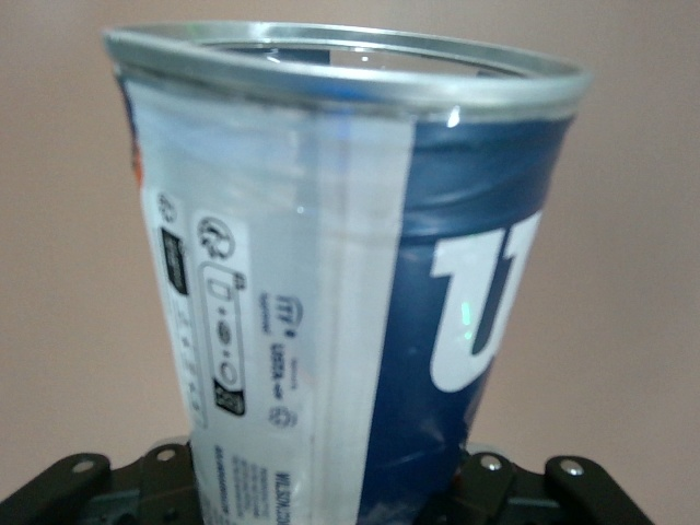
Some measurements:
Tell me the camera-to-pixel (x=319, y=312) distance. Around 7 cm.
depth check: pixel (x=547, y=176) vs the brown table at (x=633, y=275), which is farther The brown table at (x=633, y=275) sits farther back.
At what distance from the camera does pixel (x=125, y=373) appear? About 29 cm from the camera.
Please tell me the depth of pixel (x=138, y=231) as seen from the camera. Depth: 29 cm.
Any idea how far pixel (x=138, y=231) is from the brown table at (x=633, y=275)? Somewhere around 33 cm.
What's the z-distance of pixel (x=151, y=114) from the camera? 6 cm or so.
